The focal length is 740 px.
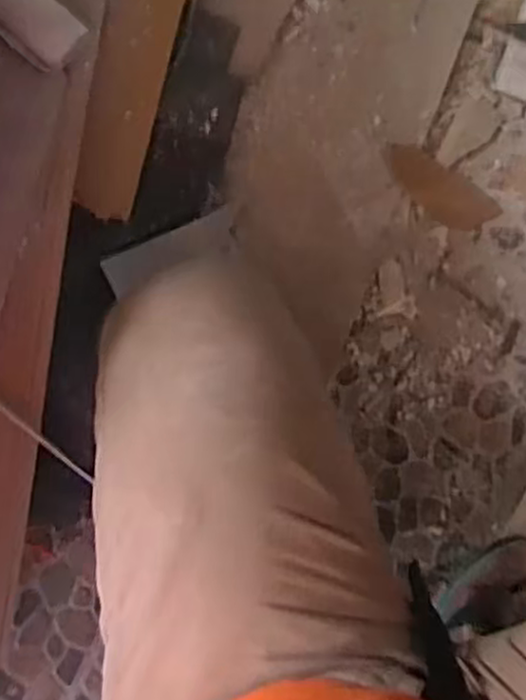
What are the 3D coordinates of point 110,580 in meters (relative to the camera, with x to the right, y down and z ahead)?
(-0.103, 0.156, 0.524)

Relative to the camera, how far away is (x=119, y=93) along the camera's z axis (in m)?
0.63

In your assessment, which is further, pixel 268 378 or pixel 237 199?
pixel 237 199

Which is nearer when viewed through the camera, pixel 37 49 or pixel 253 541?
pixel 253 541

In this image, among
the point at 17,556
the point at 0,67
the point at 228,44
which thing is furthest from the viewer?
the point at 17,556

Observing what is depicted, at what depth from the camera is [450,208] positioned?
2.541 feet

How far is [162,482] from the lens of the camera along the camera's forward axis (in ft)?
1.64

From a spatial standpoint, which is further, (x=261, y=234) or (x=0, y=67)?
(x=261, y=234)

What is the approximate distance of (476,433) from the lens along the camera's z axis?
0.82 meters

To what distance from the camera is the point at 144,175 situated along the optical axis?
67.0 centimetres

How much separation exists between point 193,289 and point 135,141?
195 mm

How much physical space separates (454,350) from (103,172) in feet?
1.35

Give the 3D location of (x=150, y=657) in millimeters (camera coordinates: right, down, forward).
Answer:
(-73, 201, 509)

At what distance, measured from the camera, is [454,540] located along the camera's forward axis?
83.7 centimetres

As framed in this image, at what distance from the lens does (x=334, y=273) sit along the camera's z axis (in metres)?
0.77

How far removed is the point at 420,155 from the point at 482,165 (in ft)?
0.25

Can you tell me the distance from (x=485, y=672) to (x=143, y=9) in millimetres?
573

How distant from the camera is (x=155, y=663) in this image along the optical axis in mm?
509

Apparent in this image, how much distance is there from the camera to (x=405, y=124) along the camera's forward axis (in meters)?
0.74

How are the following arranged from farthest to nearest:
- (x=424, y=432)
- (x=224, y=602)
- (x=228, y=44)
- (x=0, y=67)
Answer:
(x=424, y=432)
(x=228, y=44)
(x=0, y=67)
(x=224, y=602)

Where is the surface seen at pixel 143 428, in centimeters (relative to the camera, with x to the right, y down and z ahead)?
(-8.0, 5.2, 51.1)

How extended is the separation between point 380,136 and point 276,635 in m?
0.48

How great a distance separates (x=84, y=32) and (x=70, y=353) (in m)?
0.29
